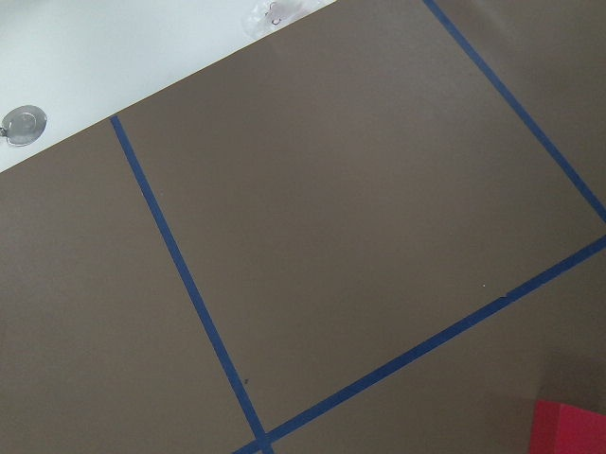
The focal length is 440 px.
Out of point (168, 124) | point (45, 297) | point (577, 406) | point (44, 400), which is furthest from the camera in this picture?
point (168, 124)

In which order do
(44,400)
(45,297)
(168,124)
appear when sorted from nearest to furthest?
(44,400) < (45,297) < (168,124)

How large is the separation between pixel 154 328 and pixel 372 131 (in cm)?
31.3

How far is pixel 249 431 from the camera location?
414 mm

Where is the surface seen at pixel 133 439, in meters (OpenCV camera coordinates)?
(-0.163, 0.202, 0.421)

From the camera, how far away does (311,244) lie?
46.0cm

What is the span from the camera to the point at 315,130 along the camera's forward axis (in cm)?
49.7

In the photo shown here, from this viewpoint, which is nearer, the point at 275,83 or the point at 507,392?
the point at 507,392

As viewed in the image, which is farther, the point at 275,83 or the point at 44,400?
the point at 275,83

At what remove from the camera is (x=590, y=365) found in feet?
1.325

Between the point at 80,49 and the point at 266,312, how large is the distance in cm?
52.5

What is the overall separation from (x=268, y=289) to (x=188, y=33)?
0.439 metres

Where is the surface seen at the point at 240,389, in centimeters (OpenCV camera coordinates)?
(-6.0, 15.5, 42.5)

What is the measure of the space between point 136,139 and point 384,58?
30.6 centimetres

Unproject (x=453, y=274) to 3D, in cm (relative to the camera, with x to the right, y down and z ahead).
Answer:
(14.9, 4.6, 43.8)

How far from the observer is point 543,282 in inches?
16.87

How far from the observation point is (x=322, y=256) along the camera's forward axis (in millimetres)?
455

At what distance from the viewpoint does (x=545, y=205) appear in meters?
0.449

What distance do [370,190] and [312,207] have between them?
64 millimetres

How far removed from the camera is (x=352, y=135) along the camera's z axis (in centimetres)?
49.1

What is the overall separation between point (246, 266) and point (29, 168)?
0.290m

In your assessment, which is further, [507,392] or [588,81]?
[588,81]

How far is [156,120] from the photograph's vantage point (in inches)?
20.42
